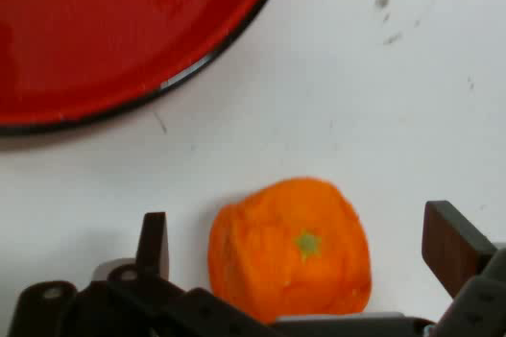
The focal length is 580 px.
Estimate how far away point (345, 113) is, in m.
0.241
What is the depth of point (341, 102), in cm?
24.3
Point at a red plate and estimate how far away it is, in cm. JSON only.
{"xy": [123, 14], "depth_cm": 24.7}
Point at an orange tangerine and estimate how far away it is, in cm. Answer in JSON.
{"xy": [294, 248], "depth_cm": 18.1}
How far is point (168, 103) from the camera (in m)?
0.239
